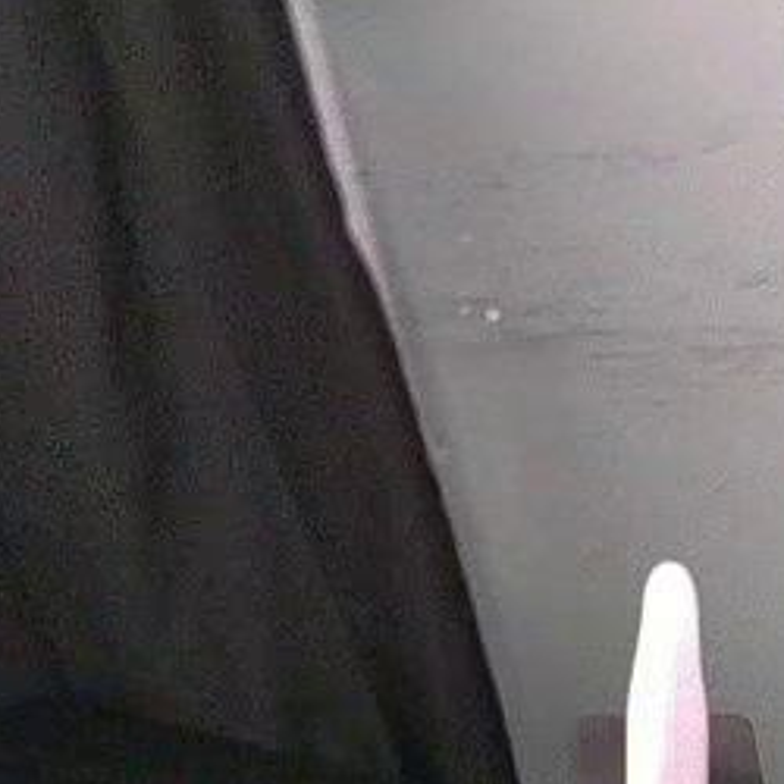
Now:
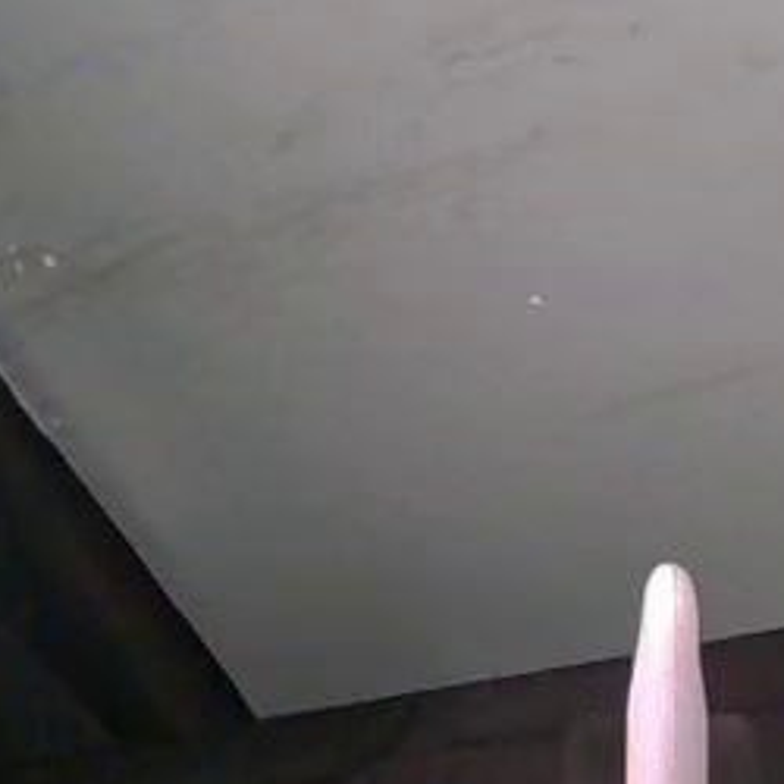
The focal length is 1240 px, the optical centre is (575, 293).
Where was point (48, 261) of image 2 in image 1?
[492, 315]
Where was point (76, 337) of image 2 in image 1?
[491, 388]
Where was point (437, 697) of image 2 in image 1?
out of view
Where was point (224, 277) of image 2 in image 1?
[646, 382]
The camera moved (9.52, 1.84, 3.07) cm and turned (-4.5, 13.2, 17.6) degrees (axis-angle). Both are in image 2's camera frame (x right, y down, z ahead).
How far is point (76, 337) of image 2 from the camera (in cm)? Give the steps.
Match in image 1: (491, 388)
Lens distortion: small
Without the rotation = (491, 388) rotated by (4.5, -13.2, -17.6) degrees = (219, 360)
Shift in x = 219 - 76 = 143 px
Pixels from centre = 219 - 575 = -356 px
Depth = (focal length * move right - pixels from centre * move ahead) / shift = (1240 * 9.52 - (-356) * 3.07) / 143 = (11804.8 - (-1092.92)) / 143 = 12897.72 / 143 = 90.2 cm
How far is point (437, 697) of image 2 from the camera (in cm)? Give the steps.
Match in image 1: out of view, so can't triangulate
Depth by eye: about 52.9 cm
